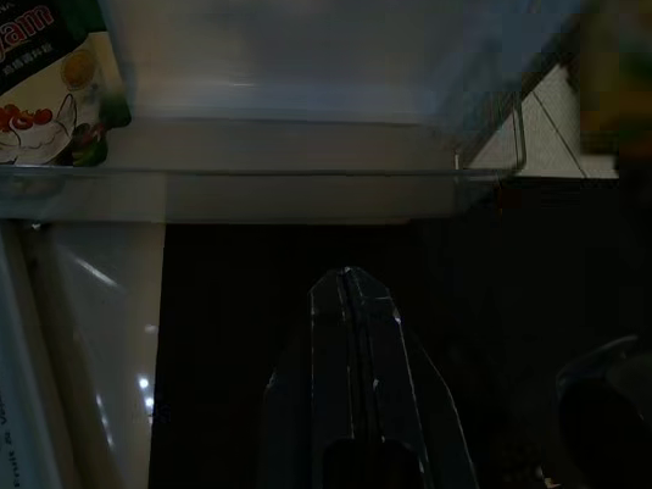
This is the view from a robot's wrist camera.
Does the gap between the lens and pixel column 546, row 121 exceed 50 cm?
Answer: yep
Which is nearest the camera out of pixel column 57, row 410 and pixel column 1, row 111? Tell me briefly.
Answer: Pixel column 1, row 111 is the nearer one.
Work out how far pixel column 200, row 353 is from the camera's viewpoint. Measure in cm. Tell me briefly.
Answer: I'd say 62.7 cm.
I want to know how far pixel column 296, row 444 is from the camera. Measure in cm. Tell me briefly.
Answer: 6.8 cm or so.
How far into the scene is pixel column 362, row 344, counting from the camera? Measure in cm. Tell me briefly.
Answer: Around 8.2 cm.
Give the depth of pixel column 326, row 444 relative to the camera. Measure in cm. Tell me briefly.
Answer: It's 6.7 cm away.
